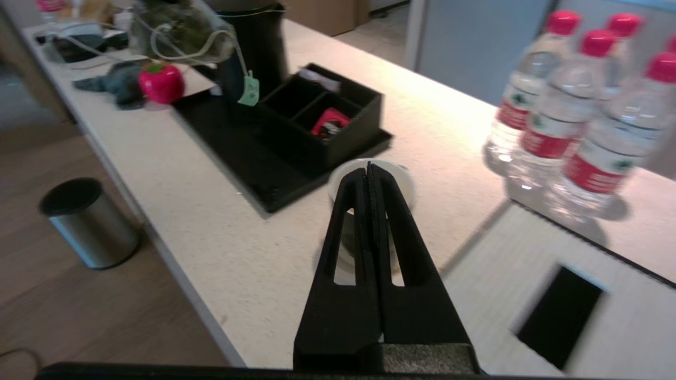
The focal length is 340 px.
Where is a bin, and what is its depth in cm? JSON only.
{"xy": [88, 222], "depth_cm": 128.8}
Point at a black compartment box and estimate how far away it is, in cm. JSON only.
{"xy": [338, 139], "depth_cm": 47.5}
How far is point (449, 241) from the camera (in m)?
0.420
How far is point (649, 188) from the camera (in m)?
0.477
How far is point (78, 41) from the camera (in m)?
0.851
